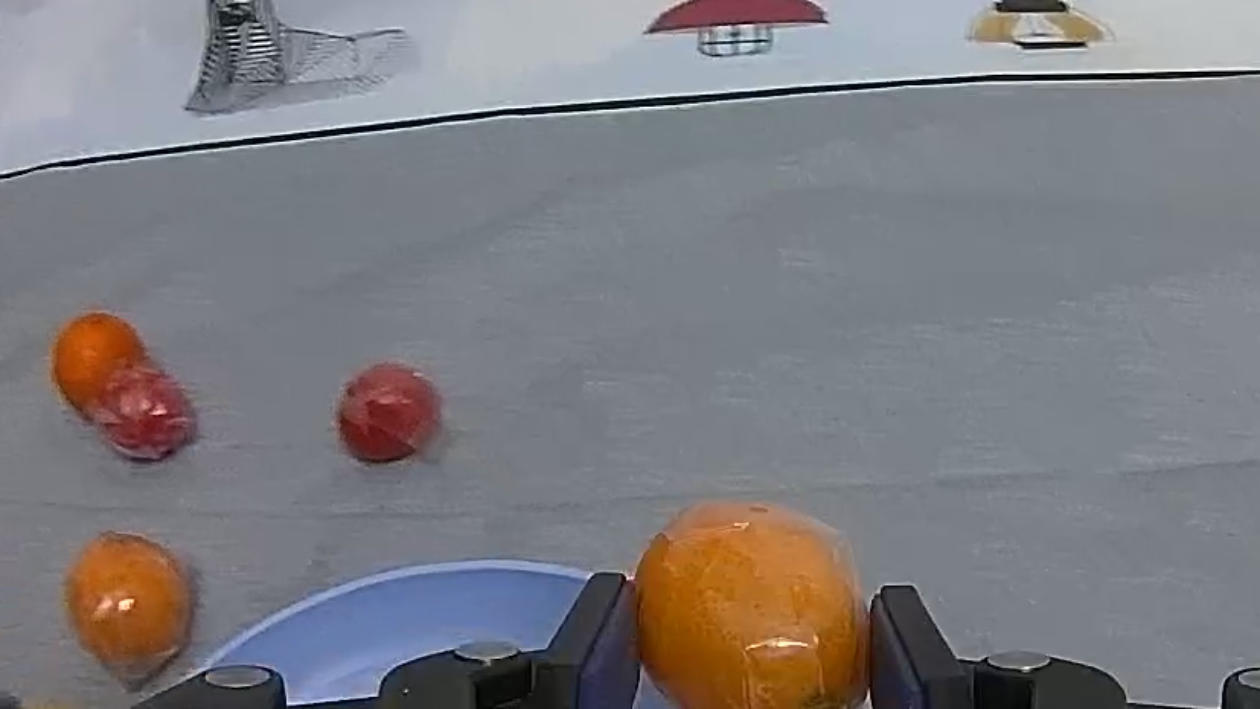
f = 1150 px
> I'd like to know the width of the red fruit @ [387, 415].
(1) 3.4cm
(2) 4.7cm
(1)
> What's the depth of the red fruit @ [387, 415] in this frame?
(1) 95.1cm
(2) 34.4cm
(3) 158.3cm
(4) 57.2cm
(2)
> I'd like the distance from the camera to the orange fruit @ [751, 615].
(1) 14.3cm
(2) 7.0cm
(1)
